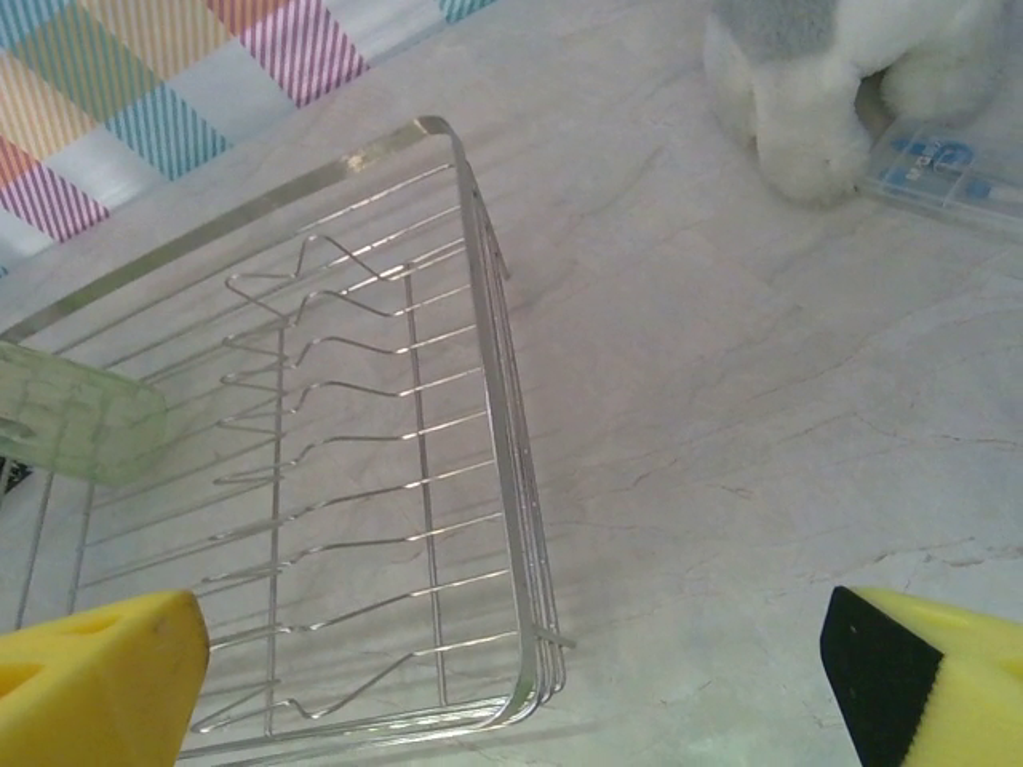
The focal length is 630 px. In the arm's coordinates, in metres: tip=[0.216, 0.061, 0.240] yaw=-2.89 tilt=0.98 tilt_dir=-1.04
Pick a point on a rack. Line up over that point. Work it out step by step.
Rack: at (378, 483)
Spot straight below the gripper: (712, 672)
Offset right in the picture ≈ -0.191 m
Offset up in the picture ≈ 0.115 m
Picture right, in the arm's axes = (cos(yaw), sin(yaw)) = (cos(-2.89), sin(-2.89)) = (-0.969, -0.249)
Picture up, in the arm's axes = (-sin(yaw), cos(yaw)) = (0.249, -0.969)
Move = offset right × picture right + offset up × picture up = -0.191 × (-0.969, -0.249) + 0.115 × (0.249, -0.969) = (0.214, -0.064) m
New position = tip + move = (0.216, 0.061) + (0.214, -0.064) = (0.430, -0.003) m
Length of the move = √(0.214² + (-0.064)²) = 0.223 m
Lined up before moving (within 0.02 m)? 0.223 ≥ 0.02, so no
